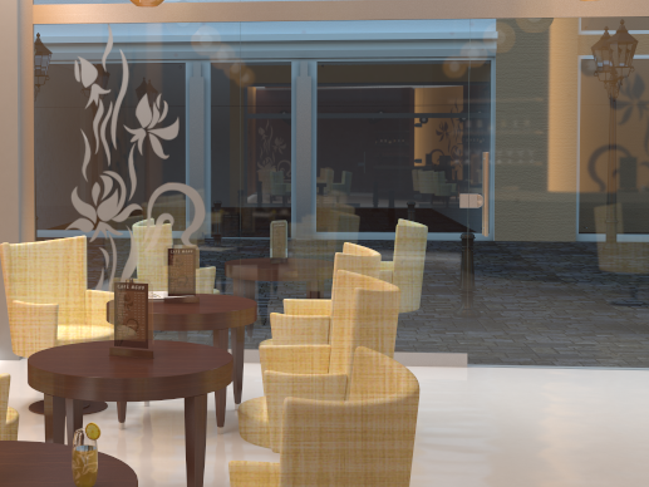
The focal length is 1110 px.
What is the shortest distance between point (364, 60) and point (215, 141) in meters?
1.23

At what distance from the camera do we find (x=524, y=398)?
723 cm

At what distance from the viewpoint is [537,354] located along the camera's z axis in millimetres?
8223

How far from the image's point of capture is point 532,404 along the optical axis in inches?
278

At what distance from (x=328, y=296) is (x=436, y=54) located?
1.91 metres

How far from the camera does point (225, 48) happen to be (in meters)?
8.04

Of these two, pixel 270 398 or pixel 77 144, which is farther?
pixel 77 144

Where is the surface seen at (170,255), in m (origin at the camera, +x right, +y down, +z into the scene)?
(-0.89, 0.07, 6.37)

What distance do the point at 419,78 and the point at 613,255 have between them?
1.85 meters

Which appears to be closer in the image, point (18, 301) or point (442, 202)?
point (18, 301)

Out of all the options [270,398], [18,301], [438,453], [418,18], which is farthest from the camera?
[418,18]

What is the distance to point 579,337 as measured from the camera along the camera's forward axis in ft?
26.9

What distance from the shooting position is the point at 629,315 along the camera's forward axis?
8.20 metres

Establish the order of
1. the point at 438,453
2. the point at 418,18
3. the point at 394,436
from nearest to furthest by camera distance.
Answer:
1. the point at 394,436
2. the point at 438,453
3. the point at 418,18

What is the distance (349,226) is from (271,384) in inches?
149

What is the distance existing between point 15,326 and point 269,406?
2518 millimetres

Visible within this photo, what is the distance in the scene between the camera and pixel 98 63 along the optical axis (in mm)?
8044

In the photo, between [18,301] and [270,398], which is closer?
[270,398]

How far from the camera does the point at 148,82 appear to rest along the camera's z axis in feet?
26.4

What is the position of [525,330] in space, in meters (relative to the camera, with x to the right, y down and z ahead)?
(1.43, 0.62, 8.21)

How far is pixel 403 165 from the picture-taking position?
8.11m

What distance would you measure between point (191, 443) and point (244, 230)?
3812mm

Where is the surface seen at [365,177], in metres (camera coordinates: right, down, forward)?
(0.30, -0.48, 8.11)
